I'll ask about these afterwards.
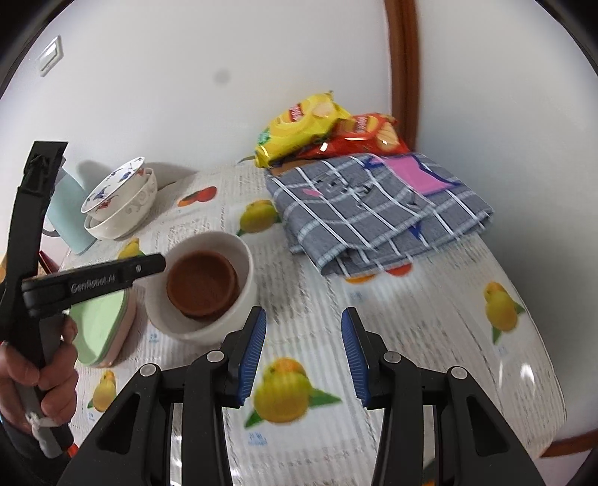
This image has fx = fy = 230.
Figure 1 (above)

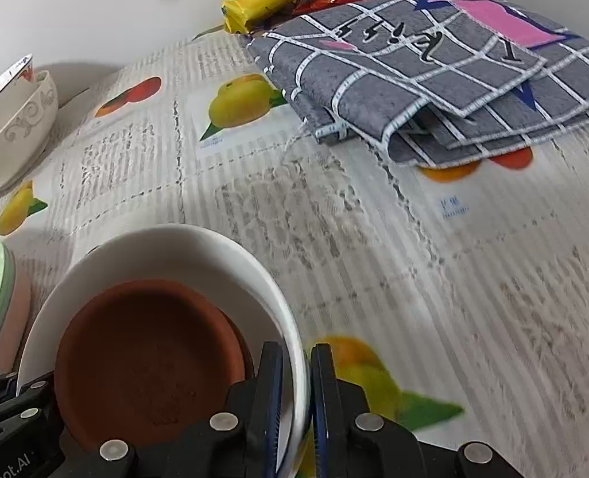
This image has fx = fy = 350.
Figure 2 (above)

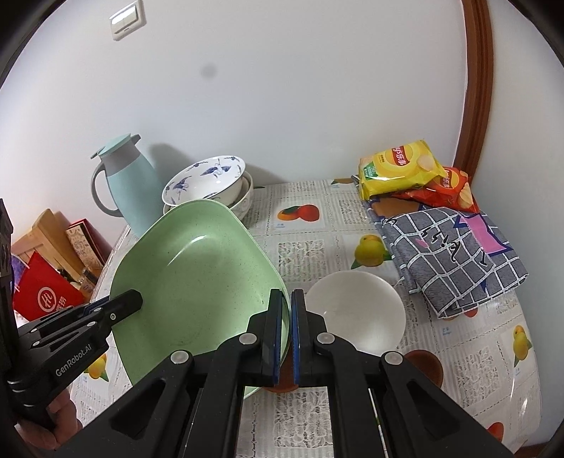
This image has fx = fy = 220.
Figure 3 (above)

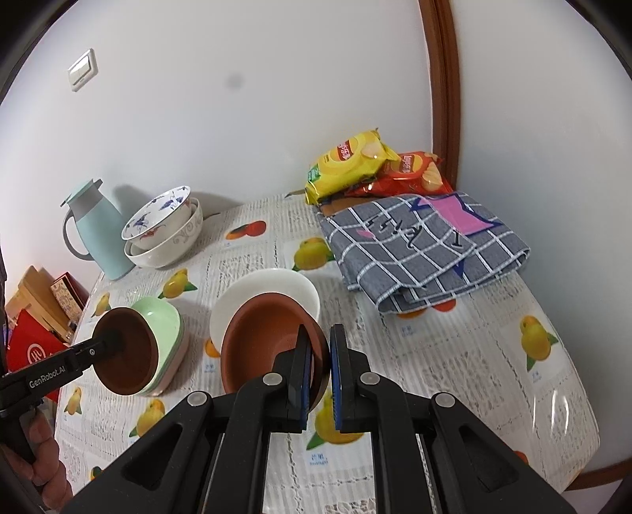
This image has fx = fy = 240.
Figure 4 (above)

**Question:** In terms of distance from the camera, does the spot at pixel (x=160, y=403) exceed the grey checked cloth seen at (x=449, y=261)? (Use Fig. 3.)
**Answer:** no

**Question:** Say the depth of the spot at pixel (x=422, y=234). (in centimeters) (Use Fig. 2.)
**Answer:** 17.2 cm

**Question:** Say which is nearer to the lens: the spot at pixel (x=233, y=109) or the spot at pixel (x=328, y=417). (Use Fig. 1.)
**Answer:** the spot at pixel (x=328, y=417)

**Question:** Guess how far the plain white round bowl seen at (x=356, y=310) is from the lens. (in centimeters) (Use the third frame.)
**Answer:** 25.7 cm

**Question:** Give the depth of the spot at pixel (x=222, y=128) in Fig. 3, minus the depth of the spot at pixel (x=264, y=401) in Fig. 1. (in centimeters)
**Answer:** 26.7 cm

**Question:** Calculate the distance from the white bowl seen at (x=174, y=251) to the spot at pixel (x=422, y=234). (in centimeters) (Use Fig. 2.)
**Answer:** 11.8 cm

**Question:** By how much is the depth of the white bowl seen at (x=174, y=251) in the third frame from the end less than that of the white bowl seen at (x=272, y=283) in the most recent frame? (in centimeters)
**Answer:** 15.2 cm

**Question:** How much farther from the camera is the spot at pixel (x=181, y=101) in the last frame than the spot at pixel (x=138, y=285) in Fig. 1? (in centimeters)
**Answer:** 7.8 cm

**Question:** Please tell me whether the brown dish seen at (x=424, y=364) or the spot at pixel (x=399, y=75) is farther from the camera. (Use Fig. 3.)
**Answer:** the spot at pixel (x=399, y=75)

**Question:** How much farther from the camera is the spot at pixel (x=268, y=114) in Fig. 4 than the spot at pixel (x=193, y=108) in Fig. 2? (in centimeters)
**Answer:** 14.5 cm

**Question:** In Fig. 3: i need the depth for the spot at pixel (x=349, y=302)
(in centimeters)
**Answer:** 26.2 cm

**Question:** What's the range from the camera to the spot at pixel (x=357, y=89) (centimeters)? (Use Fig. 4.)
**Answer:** 41.7 cm

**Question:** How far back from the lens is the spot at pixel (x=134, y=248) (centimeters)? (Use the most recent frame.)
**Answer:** 40.2 cm

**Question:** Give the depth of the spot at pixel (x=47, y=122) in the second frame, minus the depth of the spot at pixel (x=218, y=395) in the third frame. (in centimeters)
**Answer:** 26.8 cm

